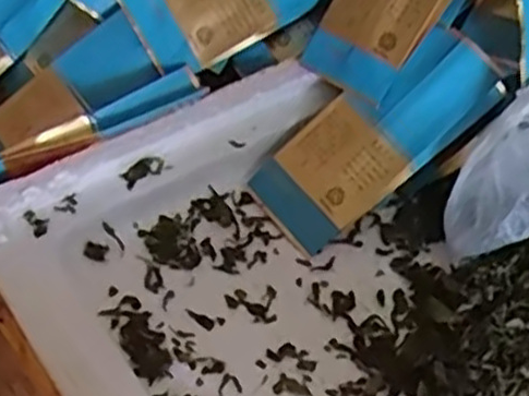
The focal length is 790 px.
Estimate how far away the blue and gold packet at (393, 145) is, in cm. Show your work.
Edges: (275, 219), (481, 46)
True size ≈ 13.4 cm
Size in the image = sqrt((481 - 275)^2 + (219 - 46)^2) = 269 px
Depth = focal length * true size / size in the image = 790 * 13.4 / 269 = 39.4 cm
